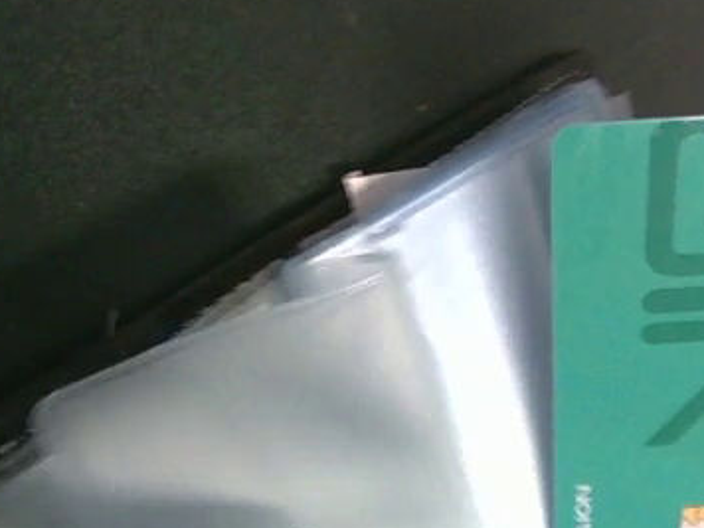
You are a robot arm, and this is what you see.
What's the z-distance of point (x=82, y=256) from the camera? roughly 3.7 inches
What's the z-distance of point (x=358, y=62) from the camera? roughly 4.7 inches
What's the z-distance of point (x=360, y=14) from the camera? roughly 4.7 inches
